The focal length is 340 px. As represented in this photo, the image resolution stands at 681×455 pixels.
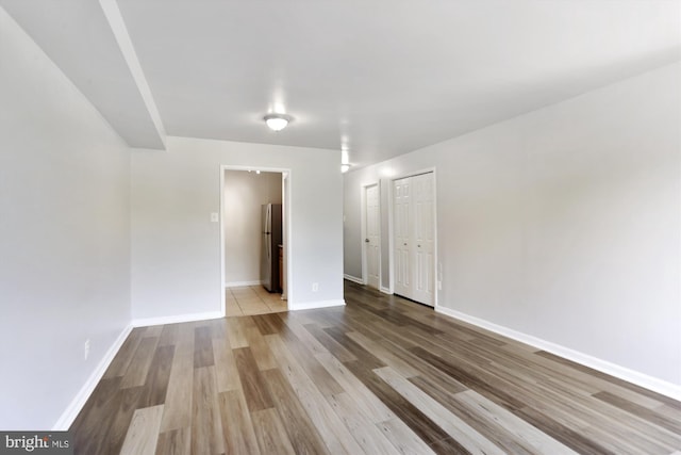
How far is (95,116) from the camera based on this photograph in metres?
2.81

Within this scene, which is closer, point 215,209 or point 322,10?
point 322,10

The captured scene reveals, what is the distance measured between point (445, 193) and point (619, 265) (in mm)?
2210

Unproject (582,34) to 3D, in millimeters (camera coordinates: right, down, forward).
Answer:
(1500, -1193, 2096)

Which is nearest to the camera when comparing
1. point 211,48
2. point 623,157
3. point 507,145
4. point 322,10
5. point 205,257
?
point 322,10

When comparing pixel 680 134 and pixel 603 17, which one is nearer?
pixel 603 17

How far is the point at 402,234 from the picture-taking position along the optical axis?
5.75 meters

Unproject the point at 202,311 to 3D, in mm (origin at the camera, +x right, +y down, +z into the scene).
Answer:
(-1821, 1111, 4469)

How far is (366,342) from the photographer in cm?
358

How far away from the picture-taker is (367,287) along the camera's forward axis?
6.65 m

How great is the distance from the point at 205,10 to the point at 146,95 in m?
1.25

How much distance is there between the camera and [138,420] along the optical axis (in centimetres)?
218

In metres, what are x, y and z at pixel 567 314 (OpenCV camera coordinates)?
(2.13, 0.82, 3.17)

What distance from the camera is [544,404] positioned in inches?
92.8

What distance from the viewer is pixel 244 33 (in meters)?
2.05

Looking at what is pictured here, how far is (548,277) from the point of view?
3336mm

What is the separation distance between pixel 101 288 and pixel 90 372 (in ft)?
2.27

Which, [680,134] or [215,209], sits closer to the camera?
[680,134]

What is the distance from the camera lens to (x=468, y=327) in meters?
4.07

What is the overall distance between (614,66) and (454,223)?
2.35 metres

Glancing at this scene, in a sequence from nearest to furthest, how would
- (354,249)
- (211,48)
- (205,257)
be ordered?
(211,48)
(205,257)
(354,249)

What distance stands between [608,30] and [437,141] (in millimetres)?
2659

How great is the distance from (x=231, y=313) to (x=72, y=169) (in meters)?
2.92
